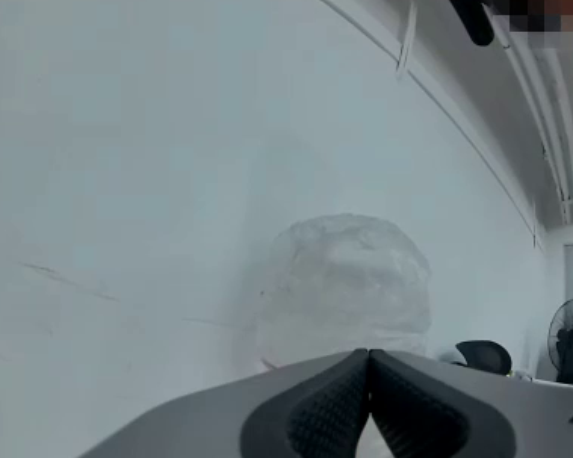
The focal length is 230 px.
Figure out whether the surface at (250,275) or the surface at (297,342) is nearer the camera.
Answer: The surface at (297,342)
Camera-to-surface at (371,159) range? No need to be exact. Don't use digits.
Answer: Fifty-six centimetres
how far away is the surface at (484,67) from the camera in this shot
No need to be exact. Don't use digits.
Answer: One hundred five centimetres
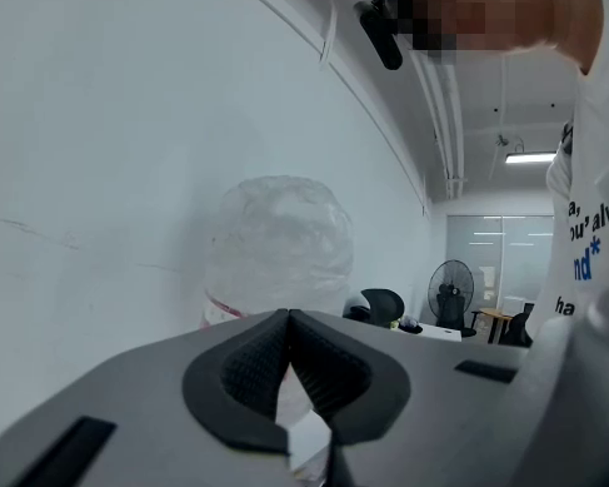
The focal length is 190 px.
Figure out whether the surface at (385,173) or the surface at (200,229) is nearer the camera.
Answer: The surface at (200,229)
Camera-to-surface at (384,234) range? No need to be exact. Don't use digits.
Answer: One hundred sixteen centimetres
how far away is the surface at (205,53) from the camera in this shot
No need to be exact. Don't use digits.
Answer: Twenty-eight centimetres
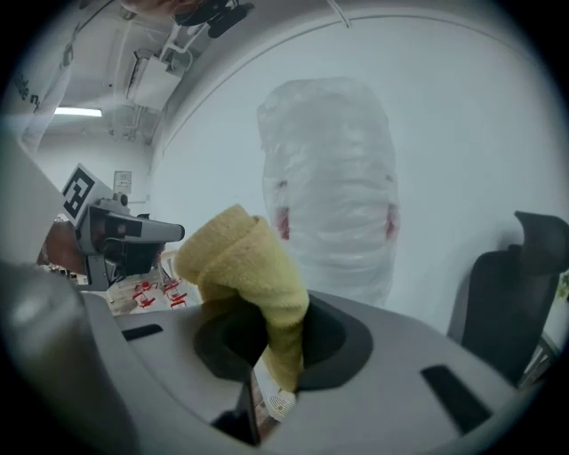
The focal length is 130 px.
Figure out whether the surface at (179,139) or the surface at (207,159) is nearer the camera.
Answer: The surface at (207,159)
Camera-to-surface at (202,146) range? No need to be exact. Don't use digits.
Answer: Seventy-nine centimetres
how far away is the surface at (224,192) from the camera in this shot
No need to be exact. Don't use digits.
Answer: Sixty-seven centimetres
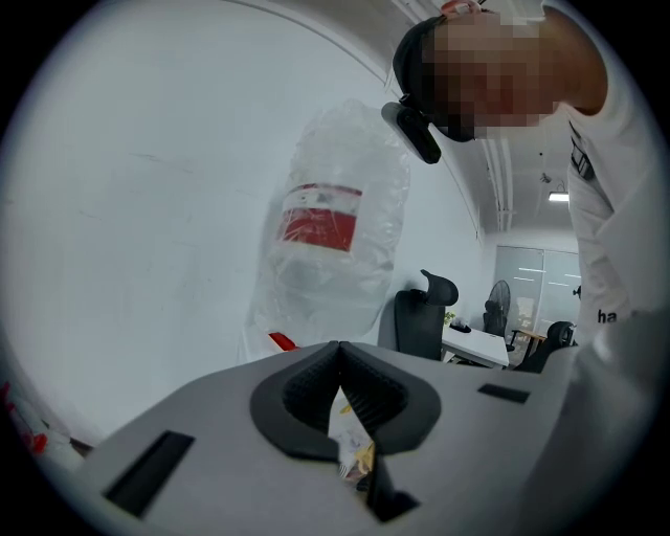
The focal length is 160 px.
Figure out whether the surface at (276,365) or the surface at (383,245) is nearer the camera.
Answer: The surface at (276,365)
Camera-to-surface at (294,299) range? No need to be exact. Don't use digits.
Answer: Twenty-two centimetres
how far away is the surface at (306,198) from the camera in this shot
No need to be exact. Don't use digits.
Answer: Twenty-three centimetres
